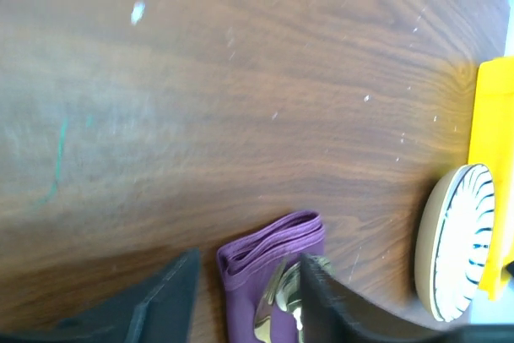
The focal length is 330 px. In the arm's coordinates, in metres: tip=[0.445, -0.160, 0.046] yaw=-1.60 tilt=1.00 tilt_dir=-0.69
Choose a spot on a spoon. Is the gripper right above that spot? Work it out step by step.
Spoon: at (289, 295)
Going straight down, the gripper lands at: (207, 247)
Error right in the image ≈ 0.045 m
Error up in the image ≈ -0.034 m
Image right, in the arm's axes = (cos(yaw), sin(yaw)) = (cos(-1.60), sin(-1.60)) = (-0.029, -1.000)
Image up, in the arm's axes = (-sin(yaw), cos(yaw)) = (1.000, -0.029)
Move = error right × image right + error up × image up = 0.045 × (-0.029, -1.000) + (-0.034) × (1.000, -0.029) = (-0.035, -0.044) m
Target = tip + move = (0.445, -0.160) + (-0.035, -0.044) = (0.410, -0.204) m
Distance to move = √((-0.035)² + (-0.044)²) = 0.056 m
Lined up (within 0.02 m)? 0.056 ≥ 0.02, so no
